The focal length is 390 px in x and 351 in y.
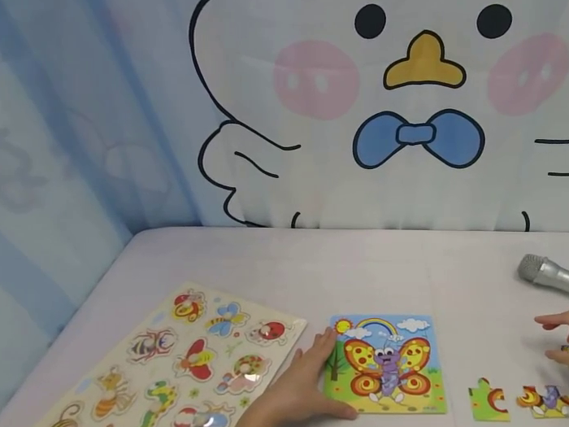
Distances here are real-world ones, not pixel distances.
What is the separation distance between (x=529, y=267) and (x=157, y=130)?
61.8 centimetres

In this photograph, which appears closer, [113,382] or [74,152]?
[113,382]

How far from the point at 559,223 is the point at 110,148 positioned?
31.02 inches

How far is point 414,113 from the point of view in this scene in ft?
1.88

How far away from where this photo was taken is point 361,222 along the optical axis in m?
0.72

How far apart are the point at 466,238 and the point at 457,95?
29.1 centimetres

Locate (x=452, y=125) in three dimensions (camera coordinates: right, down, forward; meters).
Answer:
(0.255, -0.149, 0.567)

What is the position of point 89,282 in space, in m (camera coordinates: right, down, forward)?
(-0.293, 0.117, 0.677)

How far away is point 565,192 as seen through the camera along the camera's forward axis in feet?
1.95

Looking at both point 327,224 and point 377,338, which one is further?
point 327,224

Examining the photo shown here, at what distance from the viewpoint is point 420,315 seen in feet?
1.82

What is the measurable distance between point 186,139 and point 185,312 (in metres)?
0.29

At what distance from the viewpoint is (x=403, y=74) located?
52.3 centimetres

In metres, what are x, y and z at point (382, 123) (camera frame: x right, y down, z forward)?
(0.146, -0.150, 0.578)

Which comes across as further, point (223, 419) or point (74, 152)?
point (74, 152)

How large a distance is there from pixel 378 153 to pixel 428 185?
0.371ft

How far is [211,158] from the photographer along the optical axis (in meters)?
0.70

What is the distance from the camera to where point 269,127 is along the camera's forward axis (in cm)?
61.4

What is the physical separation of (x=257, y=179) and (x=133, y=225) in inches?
10.57

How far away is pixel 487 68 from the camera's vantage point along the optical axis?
0.49 m

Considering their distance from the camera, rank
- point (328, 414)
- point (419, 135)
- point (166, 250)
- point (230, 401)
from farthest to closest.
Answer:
point (166, 250)
point (419, 135)
point (230, 401)
point (328, 414)

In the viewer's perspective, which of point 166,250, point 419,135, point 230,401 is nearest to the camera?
point 230,401

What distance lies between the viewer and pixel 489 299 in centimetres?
55.8
